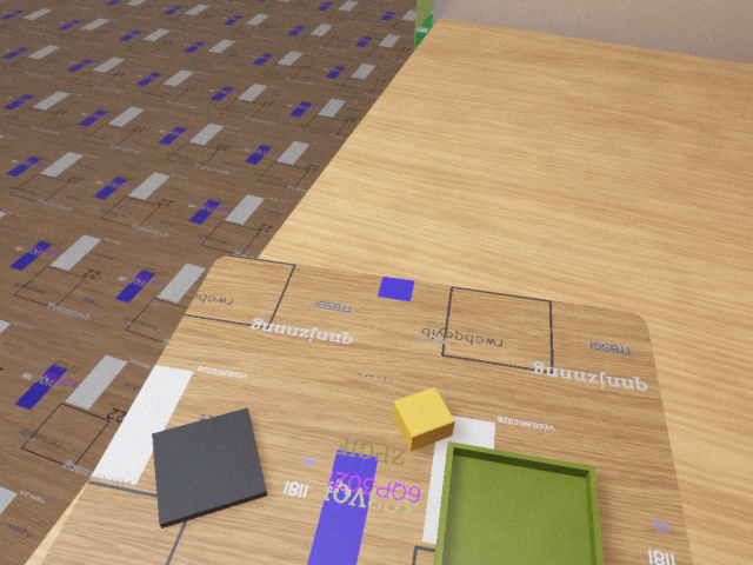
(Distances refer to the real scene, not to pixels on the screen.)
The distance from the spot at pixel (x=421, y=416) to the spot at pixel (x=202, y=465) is 14.6 cm.
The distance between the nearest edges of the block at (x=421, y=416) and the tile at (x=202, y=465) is 9.5 cm.
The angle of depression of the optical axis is 44°.
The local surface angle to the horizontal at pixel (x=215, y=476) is 0°.
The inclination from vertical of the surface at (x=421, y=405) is 90°.
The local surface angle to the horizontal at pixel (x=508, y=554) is 0°.
